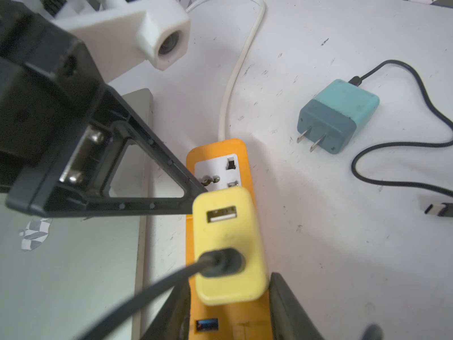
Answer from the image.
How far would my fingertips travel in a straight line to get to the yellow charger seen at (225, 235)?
I estimate 2.8 cm.
